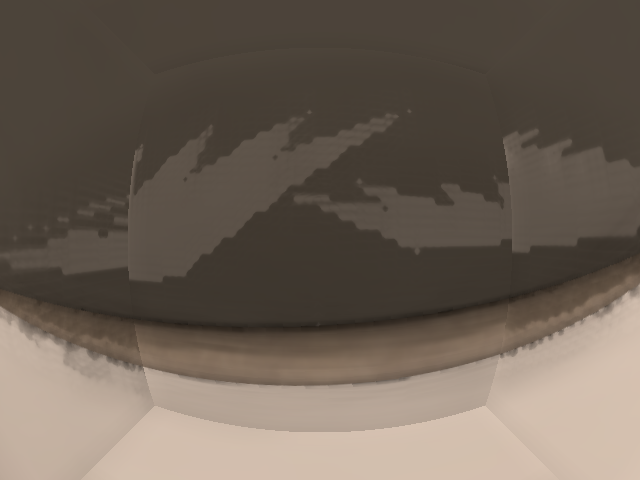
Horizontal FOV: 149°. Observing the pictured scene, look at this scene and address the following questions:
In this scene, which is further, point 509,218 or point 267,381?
point 267,381

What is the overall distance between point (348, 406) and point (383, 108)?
12.6 centimetres

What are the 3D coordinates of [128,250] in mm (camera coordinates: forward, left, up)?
(163, 162, -9)

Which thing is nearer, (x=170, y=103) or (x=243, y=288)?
(x=170, y=103)

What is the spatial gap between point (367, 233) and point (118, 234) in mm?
185

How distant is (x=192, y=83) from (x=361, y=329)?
15.30 inches

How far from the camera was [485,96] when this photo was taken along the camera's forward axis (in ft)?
0.23

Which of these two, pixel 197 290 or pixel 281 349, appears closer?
pixel 197 290

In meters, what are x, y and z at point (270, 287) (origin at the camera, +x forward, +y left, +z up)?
(0.231, 0.048, -0.046)

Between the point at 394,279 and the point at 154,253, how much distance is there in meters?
0.22

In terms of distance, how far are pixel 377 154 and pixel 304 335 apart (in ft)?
1.13

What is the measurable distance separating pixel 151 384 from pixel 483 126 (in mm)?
230

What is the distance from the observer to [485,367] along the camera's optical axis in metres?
0.16

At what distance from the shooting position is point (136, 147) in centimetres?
8.5

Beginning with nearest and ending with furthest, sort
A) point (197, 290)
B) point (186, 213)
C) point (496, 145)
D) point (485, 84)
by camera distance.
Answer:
point (485, 84) → point (496, 145) → point (186, 213) → point (197, 290)

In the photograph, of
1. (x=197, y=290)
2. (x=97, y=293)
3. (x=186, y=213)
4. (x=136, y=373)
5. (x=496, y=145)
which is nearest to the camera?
(x=496, y=145)

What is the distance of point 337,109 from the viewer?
0.270ft

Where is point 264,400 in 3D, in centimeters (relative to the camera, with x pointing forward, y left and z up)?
(12.1, 3.3, -9.5)

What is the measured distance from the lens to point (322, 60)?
0.07 metres

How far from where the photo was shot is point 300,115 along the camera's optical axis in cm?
8.4

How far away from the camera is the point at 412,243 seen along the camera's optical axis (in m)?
0.17

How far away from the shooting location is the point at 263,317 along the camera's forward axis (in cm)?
33.4

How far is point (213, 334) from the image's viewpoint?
0.39 meters
